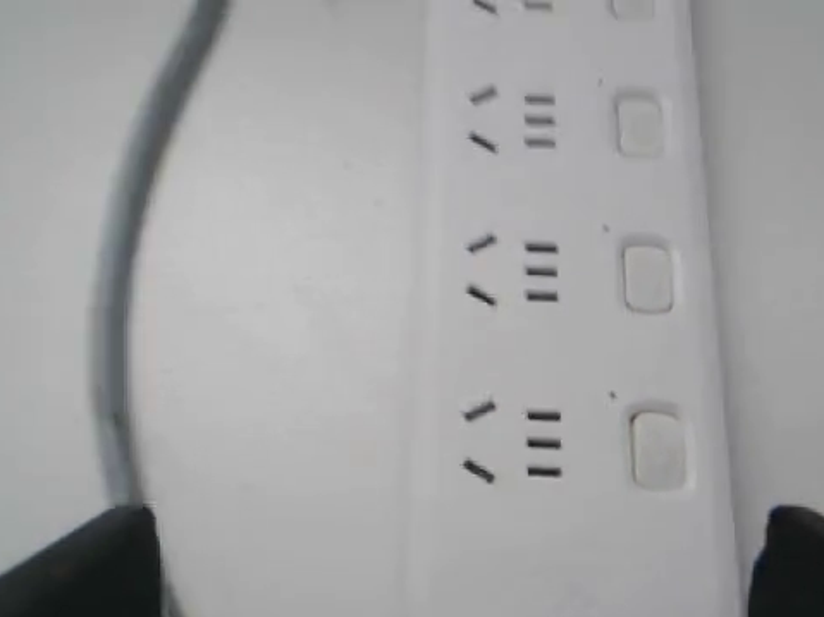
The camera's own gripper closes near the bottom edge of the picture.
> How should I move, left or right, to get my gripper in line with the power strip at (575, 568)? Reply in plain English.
With the gripper as reference, the power strip at (575, 568) sits to the right.
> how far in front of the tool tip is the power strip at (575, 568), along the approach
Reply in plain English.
The axial distance from the jaws to the power strip at (575, 568) is 5.5 centimetres.
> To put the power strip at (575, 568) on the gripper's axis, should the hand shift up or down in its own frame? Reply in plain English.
In the end effector's frame, pointing straight at the power strip at (575, 568) requires the gripper to move down.
